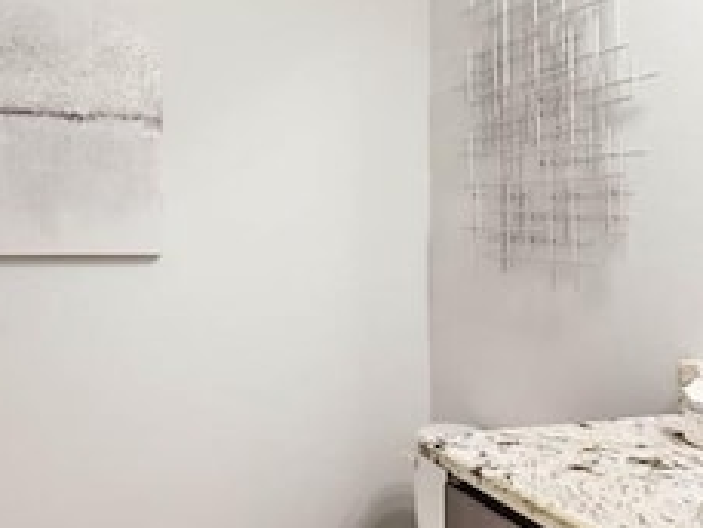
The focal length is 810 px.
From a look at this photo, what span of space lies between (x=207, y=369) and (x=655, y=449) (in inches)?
50.8

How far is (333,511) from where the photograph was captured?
241 cm

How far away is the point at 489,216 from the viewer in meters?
2.16

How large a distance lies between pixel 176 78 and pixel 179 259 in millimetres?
489

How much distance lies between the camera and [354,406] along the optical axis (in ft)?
7.95

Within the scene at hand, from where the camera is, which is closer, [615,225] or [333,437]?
[615,225]

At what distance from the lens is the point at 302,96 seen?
230cm

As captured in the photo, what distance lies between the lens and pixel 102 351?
2140 mm

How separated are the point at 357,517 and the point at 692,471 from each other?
1.42 metres

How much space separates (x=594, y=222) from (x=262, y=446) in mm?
1125

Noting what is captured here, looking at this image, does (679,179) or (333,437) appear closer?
(679,179)

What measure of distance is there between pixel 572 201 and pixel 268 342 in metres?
0.95

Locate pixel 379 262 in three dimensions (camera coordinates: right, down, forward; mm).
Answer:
(79, -12, 2427)

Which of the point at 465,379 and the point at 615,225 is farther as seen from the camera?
the point at 465,379

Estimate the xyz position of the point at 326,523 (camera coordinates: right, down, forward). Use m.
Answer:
(-0.07, 0.74, 2.41)

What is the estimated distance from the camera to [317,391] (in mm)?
2377

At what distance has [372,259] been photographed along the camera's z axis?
2421mm

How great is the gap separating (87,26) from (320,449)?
4.37 ft

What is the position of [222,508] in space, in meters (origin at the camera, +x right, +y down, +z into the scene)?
(-0.36, 0.66, 2.29)

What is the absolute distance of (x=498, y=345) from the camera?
2142mm

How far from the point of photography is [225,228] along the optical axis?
7.36 feet
